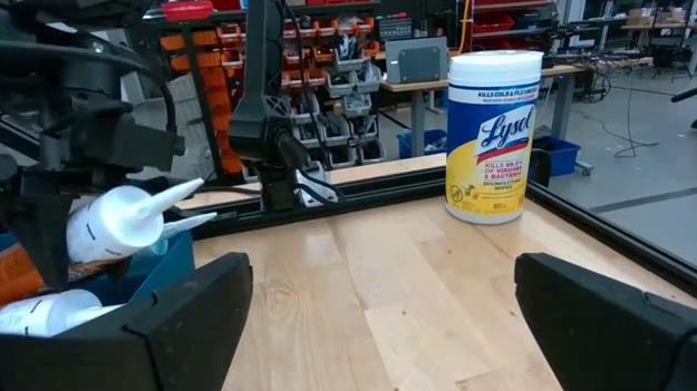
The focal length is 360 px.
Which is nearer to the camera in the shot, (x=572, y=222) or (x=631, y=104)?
(x=572, y=222)

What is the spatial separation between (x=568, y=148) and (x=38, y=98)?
2.804 meters

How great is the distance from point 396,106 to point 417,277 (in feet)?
11.544

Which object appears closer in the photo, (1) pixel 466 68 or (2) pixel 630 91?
(1) pixel 466 68

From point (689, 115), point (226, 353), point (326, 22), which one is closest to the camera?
point (226, 353)

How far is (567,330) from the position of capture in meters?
0.081

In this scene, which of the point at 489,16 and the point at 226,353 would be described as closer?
the point at 226,353

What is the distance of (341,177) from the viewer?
652mm

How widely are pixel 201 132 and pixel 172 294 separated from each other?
259.2cm

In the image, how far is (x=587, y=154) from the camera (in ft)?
9.084

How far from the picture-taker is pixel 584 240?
422 mm

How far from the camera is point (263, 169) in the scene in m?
0.506

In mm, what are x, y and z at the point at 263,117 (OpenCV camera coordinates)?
(-109, -100, 458)

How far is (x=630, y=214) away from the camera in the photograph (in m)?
1.952

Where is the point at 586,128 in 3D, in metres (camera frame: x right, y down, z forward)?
(2.211, -0.623, 3.295)

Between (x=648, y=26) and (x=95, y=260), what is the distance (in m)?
6.718

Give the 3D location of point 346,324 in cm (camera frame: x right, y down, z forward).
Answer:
(-0.2, 12.2, 33.6)

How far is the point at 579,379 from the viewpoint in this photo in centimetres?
7.7

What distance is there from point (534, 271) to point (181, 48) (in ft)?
8.078

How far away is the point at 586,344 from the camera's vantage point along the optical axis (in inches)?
2.96

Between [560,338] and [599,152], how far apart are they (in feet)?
10.976

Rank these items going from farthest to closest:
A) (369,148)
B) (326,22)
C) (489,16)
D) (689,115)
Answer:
(489,16), (689,115), (369,148), (326,22)

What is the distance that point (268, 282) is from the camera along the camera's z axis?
407 mm
